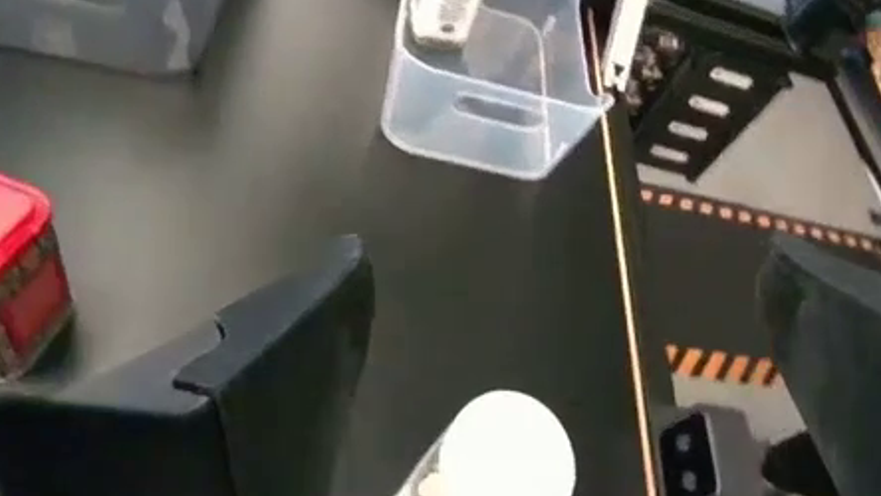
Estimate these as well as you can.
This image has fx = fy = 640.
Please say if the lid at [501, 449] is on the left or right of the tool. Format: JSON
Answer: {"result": "left"}
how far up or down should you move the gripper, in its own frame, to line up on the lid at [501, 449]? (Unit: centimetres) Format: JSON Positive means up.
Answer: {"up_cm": -10.6}
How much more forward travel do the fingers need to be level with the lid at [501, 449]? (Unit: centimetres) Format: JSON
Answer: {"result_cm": 6.7}
